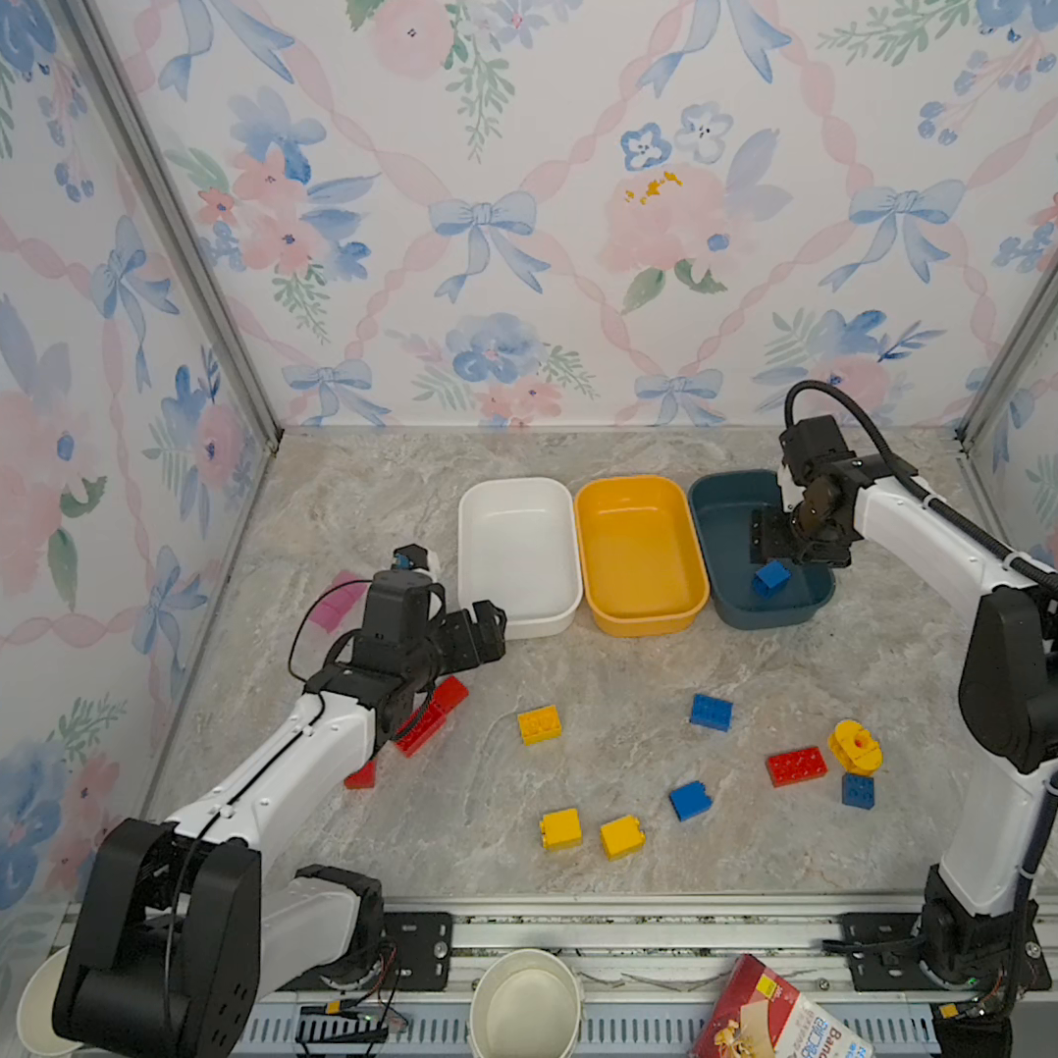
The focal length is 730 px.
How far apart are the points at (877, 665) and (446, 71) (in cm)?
90.7
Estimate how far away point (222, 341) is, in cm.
108.3
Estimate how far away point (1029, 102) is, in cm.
86.3
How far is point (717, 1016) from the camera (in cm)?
69.3
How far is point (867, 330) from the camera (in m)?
1.117
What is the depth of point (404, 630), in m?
0.688
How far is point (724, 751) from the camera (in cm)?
89.4
